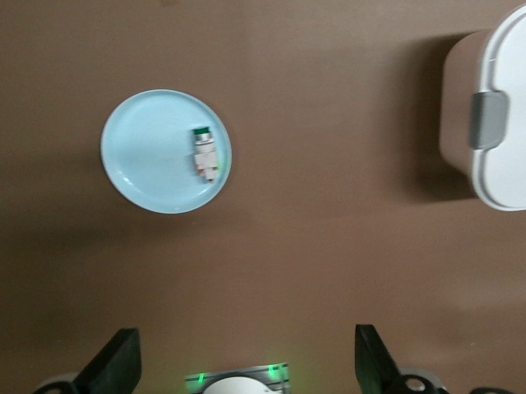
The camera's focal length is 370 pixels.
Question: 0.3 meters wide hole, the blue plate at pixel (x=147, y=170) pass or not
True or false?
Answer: True

